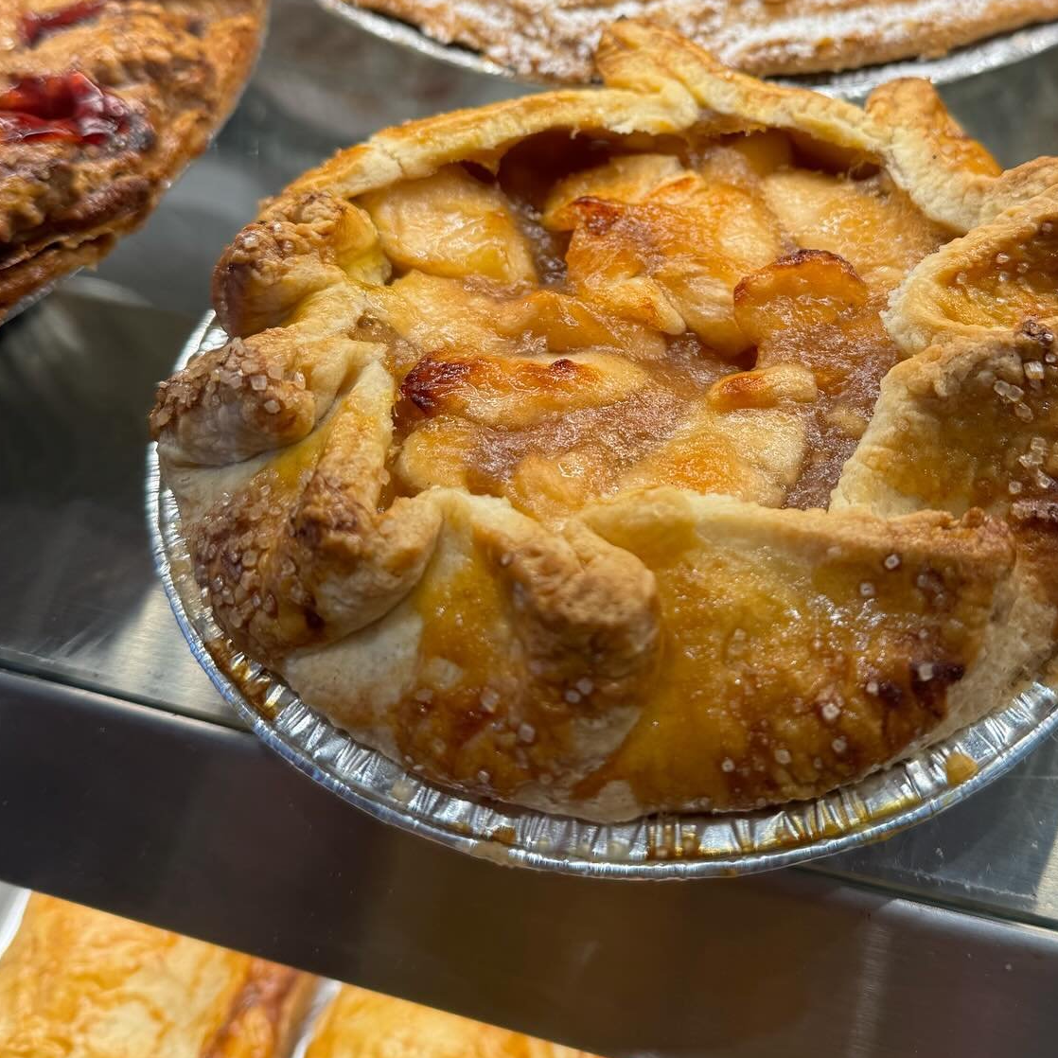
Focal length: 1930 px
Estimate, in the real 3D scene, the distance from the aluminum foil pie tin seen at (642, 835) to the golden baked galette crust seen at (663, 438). 2.4 inches
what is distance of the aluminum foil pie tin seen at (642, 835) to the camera 11.5 inches
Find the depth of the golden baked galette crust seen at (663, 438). 12.1 inches
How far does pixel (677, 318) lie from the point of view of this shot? 12.8 inches
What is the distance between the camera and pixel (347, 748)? 11.8 inches
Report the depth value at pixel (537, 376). 12.3 inches
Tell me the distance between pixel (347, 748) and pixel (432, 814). 0.7 inches
